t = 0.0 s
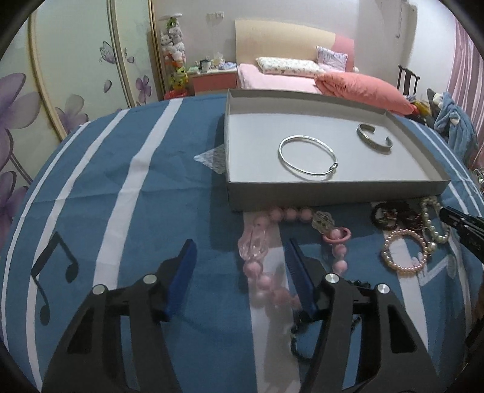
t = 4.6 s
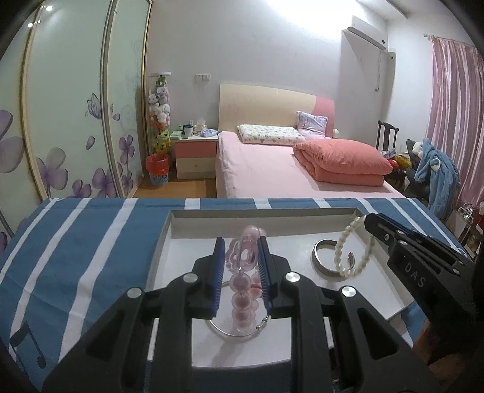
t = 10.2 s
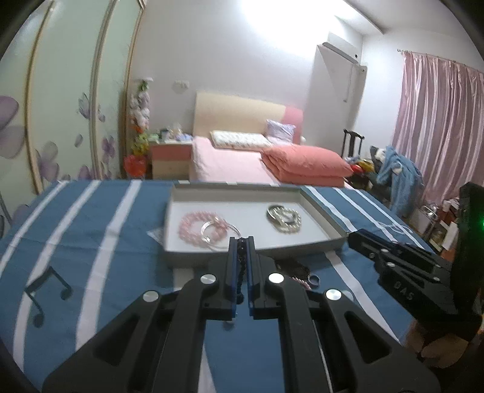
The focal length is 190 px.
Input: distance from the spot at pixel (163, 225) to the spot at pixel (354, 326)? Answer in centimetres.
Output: 32.1 cm
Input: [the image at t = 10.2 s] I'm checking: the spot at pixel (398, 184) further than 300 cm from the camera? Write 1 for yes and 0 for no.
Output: 0
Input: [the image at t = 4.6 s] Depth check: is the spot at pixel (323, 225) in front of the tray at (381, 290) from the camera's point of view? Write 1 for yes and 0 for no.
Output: 0
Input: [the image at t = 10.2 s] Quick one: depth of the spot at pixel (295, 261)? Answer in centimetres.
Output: 28.2 cm
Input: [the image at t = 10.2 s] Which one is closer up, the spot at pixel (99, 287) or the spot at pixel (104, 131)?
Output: the spot at pixel (99, 287)
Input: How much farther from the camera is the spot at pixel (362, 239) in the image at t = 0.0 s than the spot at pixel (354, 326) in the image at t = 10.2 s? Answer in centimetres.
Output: 8.6 cm
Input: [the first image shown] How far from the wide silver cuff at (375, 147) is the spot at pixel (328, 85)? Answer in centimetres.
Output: 124.8 cm
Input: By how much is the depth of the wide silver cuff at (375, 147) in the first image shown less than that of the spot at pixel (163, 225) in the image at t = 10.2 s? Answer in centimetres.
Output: 9.6 cm
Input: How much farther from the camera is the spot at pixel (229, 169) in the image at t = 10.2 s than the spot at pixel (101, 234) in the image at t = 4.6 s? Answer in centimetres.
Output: 117.6 cm
